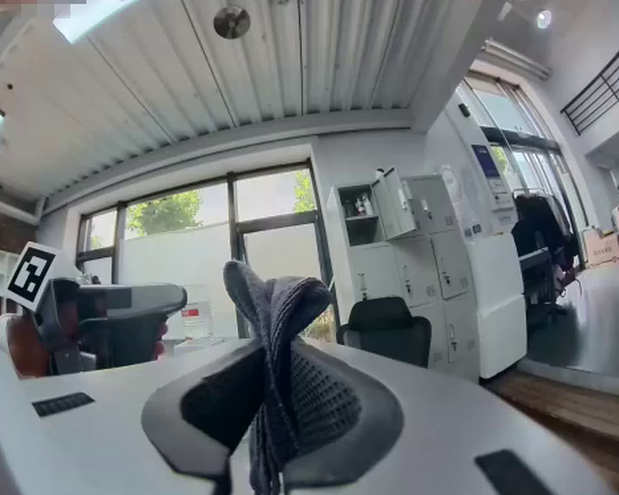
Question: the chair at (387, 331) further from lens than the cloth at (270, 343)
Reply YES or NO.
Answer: YES

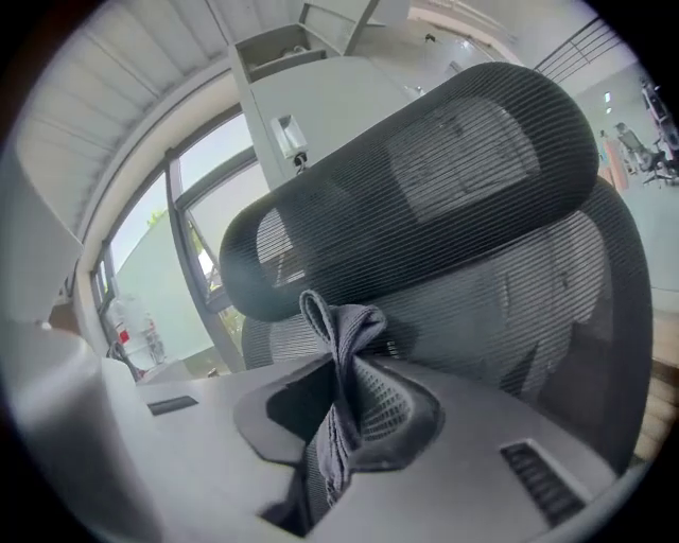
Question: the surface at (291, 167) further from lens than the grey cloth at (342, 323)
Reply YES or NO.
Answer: YES

